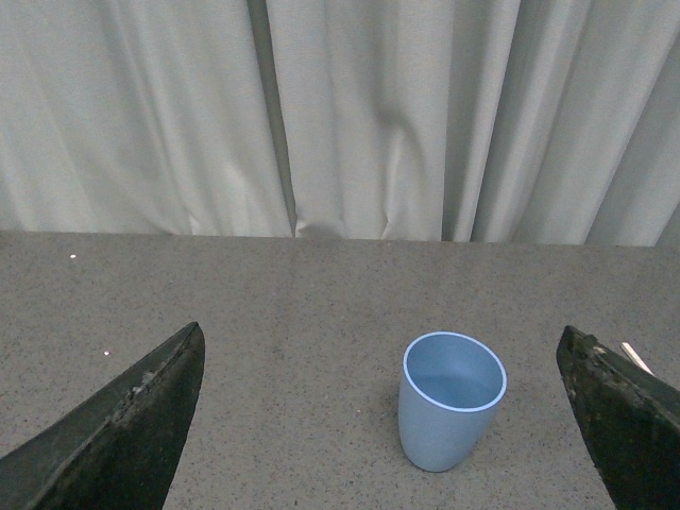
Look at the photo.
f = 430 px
Operator: Pick the nearer of pixel 124,476 and pixel 665,375. Return JSON.
Robot: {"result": "pixel 124,476"}
Operator: How much distance separates the camera from pixel 356,193 in millimeters? Return JSON.
Robot: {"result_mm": 625}
Operator: I need the actual distance from pixel 54,288 to pixel 525,389, not the on-screen one. Answer in millimeters. Return JSON.
Robot: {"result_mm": 574}
